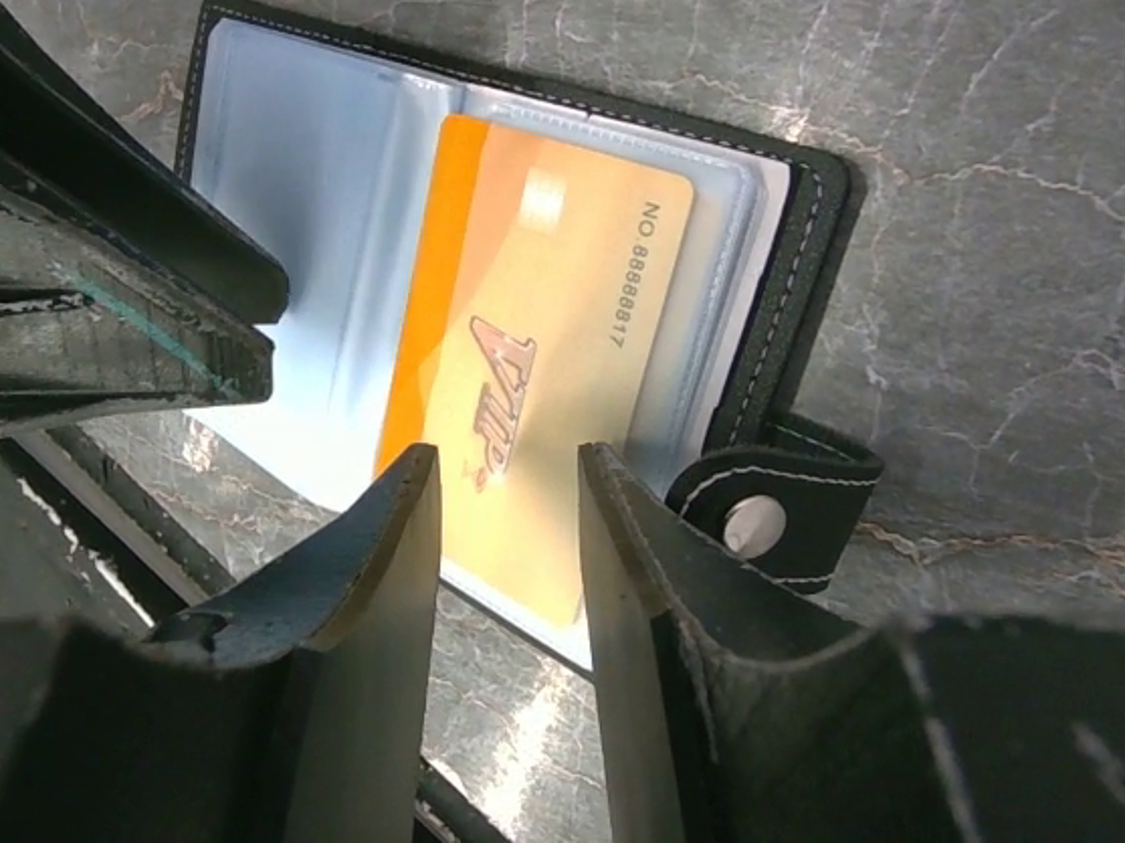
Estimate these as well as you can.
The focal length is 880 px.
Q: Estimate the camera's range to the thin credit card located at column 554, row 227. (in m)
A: Somewhere near 0.154 m.
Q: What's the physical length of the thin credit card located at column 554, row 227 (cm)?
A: I'd say 8.5 cm.
